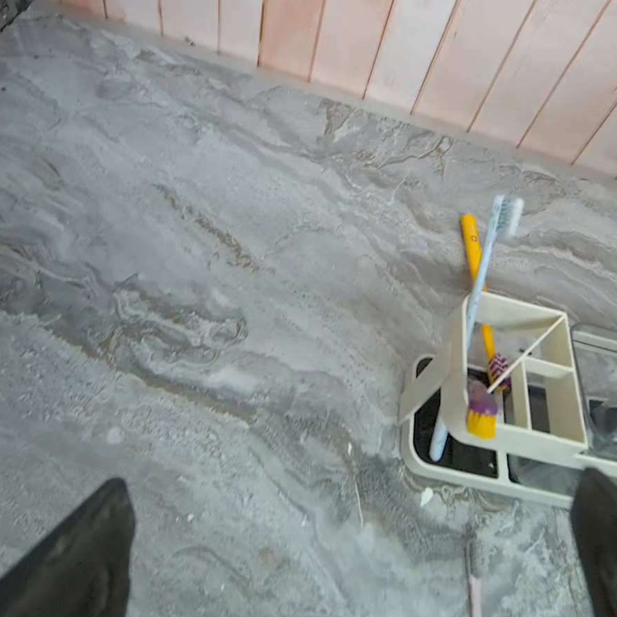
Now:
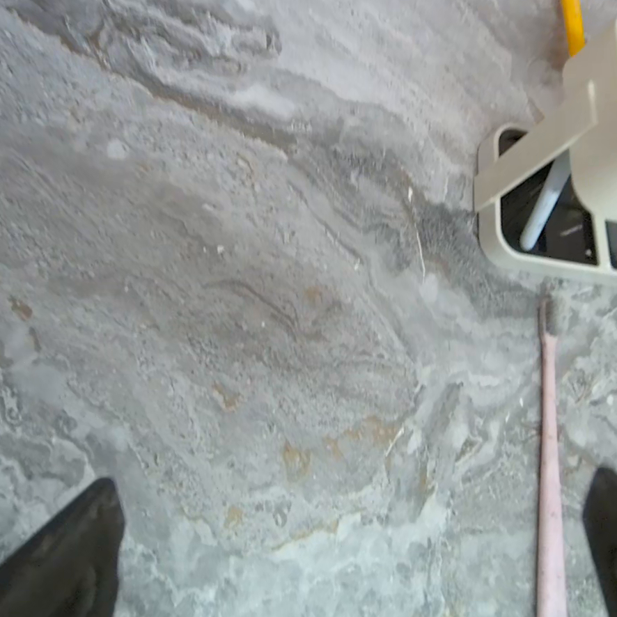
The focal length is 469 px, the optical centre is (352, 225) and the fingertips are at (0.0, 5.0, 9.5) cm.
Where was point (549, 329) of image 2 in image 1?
[473, 570]
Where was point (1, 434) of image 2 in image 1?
out of view
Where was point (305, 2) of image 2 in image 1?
[267, 293]
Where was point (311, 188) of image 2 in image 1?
[267, 452]
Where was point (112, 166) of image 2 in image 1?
[110, 451]
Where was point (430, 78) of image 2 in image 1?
[365, 343]
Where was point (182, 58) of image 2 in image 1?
[171, 351]
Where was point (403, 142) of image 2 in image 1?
[344, 402]
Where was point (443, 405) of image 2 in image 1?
out of view
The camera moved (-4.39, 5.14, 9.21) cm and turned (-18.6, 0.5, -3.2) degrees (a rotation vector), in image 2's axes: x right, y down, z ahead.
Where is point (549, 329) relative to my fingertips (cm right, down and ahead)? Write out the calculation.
Same point in image 1: (473, 570)
Lens distortion: small
Without the rotation = (473, 570) rotated by (18.6, -0.5, 3.2) degrees = (438, 379)
Disparity in x = 438 - 549 = -111 px
Pixels from centre = 438 - 352 = 86 px
Depth = (focal length * move right - pixels from centre * move ahead) / disparity = (469 * (-4.39) - 86 * 9.21) / (-111) = (-2058.91 - 792.06) / (-111) = -2850.97 / (-111) = 25.7 cm
Right of the camera ~ 10.8 cm
Down from the camera ~ 5.3 cm
From the fingertips = (right, down, depth) - fingertips = (10.8, 5.3, 25.7) - (0.0, 5.0, 9.5) = (10.8, 0.3, 16.2) cm
Is that point where the fingertips would close? no
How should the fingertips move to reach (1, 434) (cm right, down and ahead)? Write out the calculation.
Same point in image 1: out of view, so can't triangulate
Depth by eye ~ 19.1 cm
Right of the camera ~ -14.4 cm
Down from the camera ~ 7.9 cm
From the fingertips = (right, down, depth) - fingertips = (-14.4, 7.9, 19.1) - (0.0, 5.0, 9.5) = (-14.4, 2.9, 9.6) cm
Is that point where the fingertips would close? no
